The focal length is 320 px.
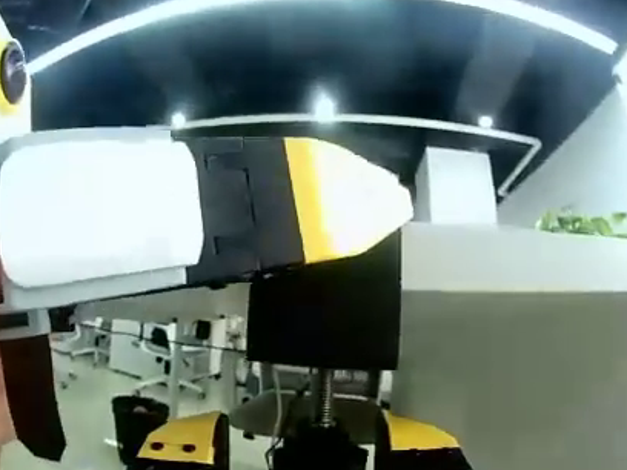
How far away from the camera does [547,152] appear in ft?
9.627

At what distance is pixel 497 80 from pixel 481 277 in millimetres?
3413

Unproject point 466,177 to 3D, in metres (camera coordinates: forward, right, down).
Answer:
(3.240, 1.661, -0.651)

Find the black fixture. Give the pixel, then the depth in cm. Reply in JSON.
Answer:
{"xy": [323, 304], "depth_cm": 10.0}

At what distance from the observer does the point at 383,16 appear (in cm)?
219.6

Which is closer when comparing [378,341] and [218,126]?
[378,341]

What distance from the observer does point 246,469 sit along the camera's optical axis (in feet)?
3.830

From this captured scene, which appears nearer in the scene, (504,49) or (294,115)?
(504,49)

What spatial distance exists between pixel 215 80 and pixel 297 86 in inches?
32.73

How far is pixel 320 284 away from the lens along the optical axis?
0.333ft

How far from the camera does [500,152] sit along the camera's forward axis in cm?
342.2

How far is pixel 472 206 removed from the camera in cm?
313.8

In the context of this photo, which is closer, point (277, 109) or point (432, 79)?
point (432, 79)

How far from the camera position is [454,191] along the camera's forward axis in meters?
3.207

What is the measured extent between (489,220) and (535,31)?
2000 millimetres

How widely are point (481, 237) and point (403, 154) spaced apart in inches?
157.44

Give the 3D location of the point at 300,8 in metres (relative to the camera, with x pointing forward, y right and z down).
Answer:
(2.182, -0.097, -1.856)

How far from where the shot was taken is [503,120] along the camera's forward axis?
306.6 cm

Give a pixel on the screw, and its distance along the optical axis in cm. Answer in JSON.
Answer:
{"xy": [321, 407], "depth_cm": 10.2}

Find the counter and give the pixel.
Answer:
(540, 352)
